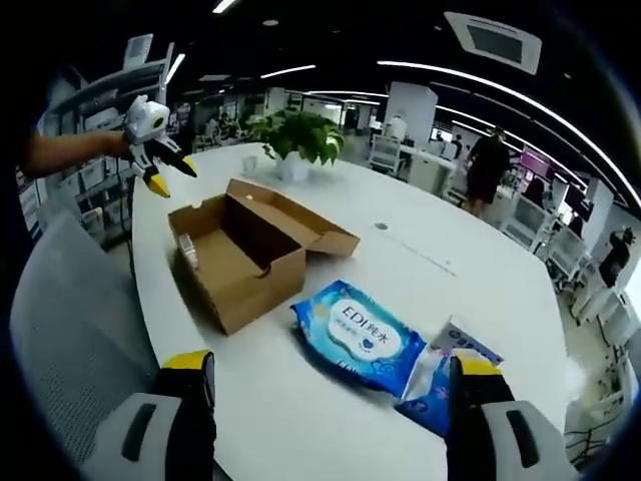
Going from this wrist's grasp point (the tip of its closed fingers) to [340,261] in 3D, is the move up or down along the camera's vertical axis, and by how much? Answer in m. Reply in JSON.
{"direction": "up", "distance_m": 0.048}

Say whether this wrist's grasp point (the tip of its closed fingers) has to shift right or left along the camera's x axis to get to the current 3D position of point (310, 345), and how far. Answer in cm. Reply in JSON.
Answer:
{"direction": "left", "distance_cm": 3.5}

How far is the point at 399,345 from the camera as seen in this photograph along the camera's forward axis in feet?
0.84

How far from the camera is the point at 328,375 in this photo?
247 mm

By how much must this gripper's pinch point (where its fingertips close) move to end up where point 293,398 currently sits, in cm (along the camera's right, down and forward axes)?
(-5.5, 11.6, 8.7)

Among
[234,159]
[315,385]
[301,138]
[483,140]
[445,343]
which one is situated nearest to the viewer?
[315,385]

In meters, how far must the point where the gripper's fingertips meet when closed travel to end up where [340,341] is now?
0.13

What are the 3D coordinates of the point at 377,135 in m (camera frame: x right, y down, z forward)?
(0.758, -1.951, 2.943)

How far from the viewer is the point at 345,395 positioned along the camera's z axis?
22.6 cm

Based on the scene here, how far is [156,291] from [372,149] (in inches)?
136.91

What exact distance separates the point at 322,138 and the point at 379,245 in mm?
458

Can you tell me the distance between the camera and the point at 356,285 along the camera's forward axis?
0.39m

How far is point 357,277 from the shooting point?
40.9 centimetres

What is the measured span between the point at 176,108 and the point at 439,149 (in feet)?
22.90

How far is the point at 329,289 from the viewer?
314 mm

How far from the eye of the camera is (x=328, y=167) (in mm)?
1062

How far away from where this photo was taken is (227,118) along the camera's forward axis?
4.52m

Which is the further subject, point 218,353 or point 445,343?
point 445,343

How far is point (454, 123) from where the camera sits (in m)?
4.31

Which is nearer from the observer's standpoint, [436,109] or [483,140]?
[483,140]

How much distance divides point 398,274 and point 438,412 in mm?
293

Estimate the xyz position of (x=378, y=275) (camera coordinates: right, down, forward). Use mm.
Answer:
(98, 35, 421)

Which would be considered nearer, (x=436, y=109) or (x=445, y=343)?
(x=445, y=343)

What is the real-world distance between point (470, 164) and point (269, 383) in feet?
10.20

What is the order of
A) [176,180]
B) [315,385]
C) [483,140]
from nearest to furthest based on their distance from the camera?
[315,385] → [176,180] → [483,140]

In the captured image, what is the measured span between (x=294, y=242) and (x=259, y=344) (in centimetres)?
16.0

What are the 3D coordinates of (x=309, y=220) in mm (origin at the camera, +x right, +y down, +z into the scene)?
(-47, -87, 501)
